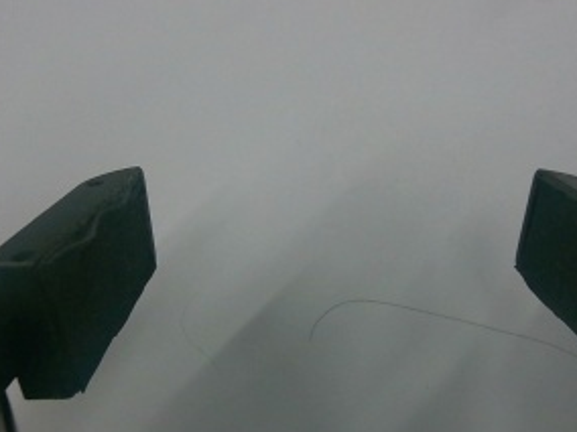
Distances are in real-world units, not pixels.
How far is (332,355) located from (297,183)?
5.5cm

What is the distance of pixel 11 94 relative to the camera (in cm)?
18.0

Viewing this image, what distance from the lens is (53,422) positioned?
0.112 metres

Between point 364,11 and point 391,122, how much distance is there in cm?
6.4

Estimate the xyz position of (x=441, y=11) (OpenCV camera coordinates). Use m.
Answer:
(0.063, -0.084, 0.176)

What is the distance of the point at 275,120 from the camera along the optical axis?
155mm

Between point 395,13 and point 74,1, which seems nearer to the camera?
point 395,13

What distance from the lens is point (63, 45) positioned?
194 millimetres

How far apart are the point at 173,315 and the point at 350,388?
0.051m

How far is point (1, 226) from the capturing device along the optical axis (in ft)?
0.474

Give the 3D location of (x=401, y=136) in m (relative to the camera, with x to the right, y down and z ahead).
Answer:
(0.038, -0.026, 0.145)

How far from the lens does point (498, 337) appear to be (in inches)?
4.23

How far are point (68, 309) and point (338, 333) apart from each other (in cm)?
6.7

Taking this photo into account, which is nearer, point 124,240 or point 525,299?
point 124,240

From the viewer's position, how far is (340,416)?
104mm

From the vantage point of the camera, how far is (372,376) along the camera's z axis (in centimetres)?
10.8

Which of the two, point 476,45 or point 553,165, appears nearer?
point 553,165

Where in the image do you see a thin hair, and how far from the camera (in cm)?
(427, 313), 11.4 cm
